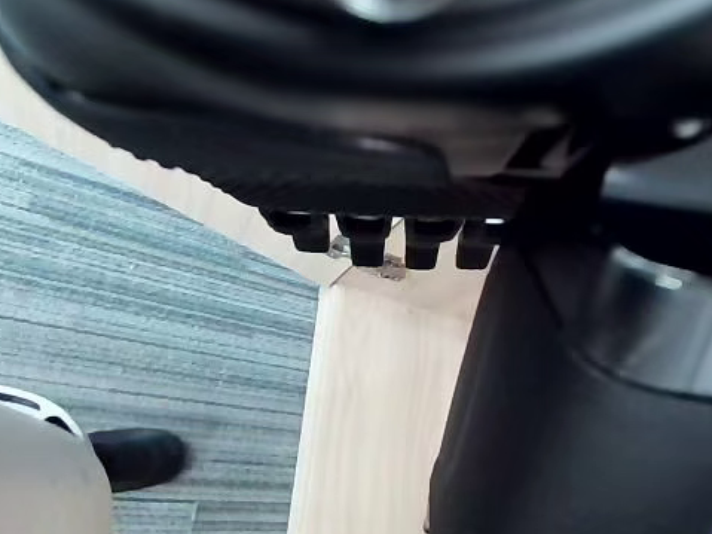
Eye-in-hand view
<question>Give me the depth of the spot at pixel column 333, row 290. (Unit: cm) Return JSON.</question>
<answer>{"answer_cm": 65.5}</answer>
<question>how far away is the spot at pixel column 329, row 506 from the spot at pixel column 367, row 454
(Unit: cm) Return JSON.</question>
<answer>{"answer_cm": 8.0}</answer>
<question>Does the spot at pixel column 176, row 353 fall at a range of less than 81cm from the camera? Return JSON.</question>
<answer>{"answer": true}</answer>
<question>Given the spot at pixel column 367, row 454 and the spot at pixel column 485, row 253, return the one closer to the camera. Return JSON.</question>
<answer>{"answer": "spot at pixel column 485, row 253"}</answer>
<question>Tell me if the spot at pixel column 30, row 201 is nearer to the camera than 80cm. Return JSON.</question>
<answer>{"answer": true}</answer>
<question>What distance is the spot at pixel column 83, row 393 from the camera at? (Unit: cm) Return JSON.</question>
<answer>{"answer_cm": 53.7}</answer>
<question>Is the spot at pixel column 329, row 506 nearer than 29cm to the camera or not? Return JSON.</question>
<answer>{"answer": false}</answer>
